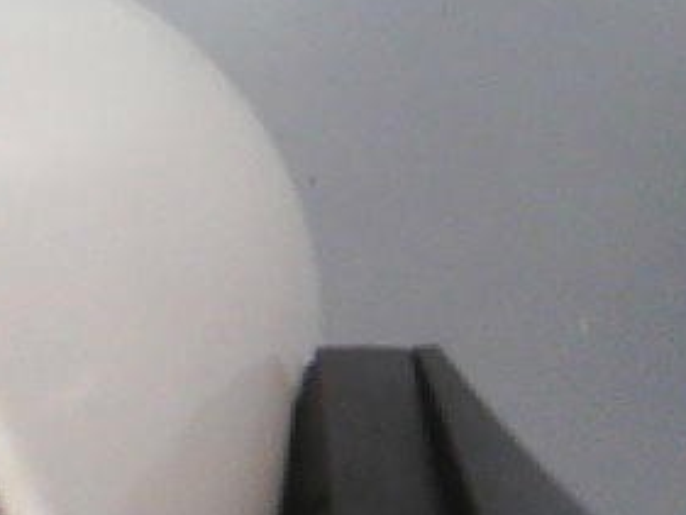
depth from camera for pixel <64, 342>
approximately 8.0 centimetres
depth from camera for pixel <587, 411>
approximately 113.0 centimetres
depth from camera for pixel <164, 264>
approximately 9.5 centimetres
depth from camera for pixel <482, 223>
approximately 122.9 centimetres
depth from camera for pixel <184, 401>
approximately 9.1 centimetres
depth from camera for pixel <352, 447>
approximately 10.2 centimetres
